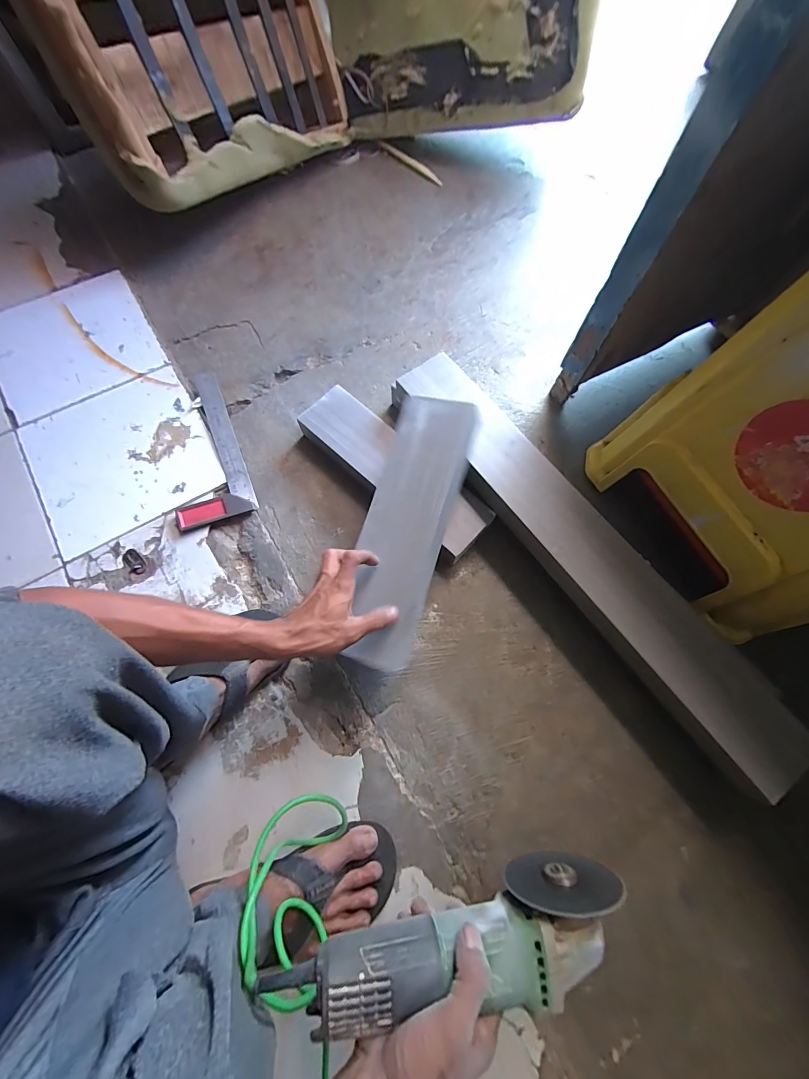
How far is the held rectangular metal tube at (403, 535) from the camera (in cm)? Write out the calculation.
Edge pixels: (443, 399), (363, 664)
True size ≈ 37.7 cm
Size in pixels = sqrt((443 - 363)^2 + (664 - 399)^2) = 277 px
Focal length ≈ 390 px
Distance = focal length * true size / size in pixels = 390 * 37.7 / 277 = 53.1 cm
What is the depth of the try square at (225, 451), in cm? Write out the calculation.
Edge pixels: (197, 375), (242, 515)
True size ≈ 26.5 cm
Size in pixels = sqrt((242 - 197)^2 + (515 - 375)^2) = 147 px
Distance = focal length * true size / size in pixels = 390 * 26.5 / 147 = 70.3 cm
